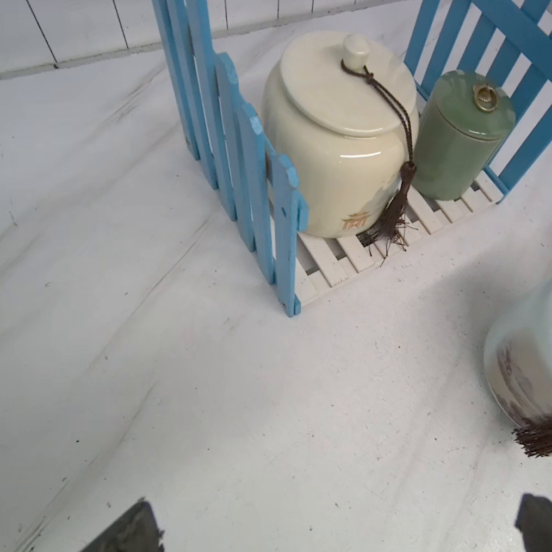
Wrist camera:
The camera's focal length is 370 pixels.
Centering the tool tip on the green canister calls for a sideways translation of 115 millimetres right.
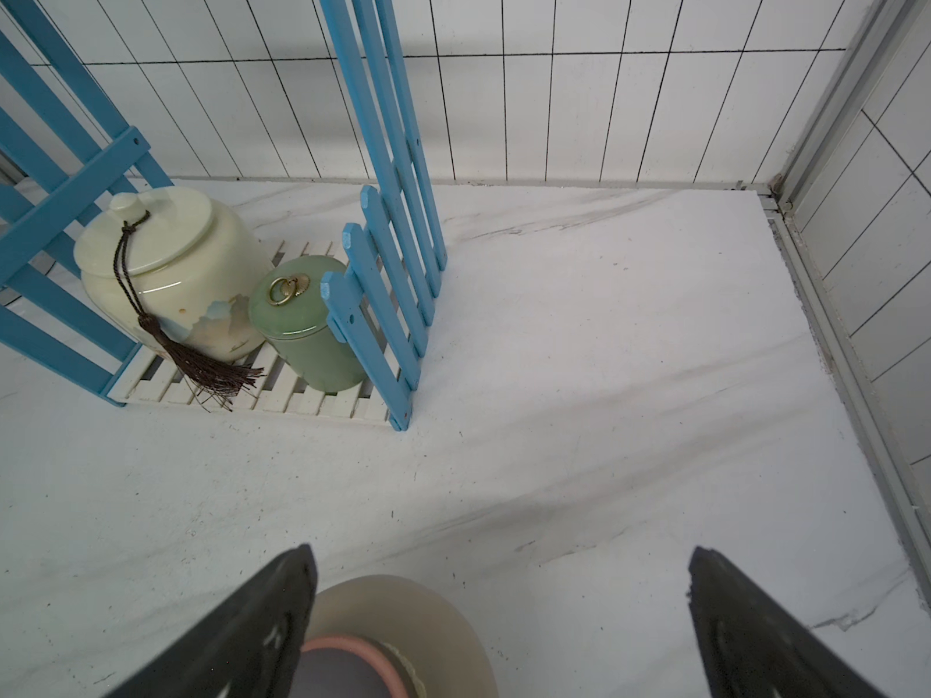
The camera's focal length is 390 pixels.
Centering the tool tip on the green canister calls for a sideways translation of 160 millimetres left.
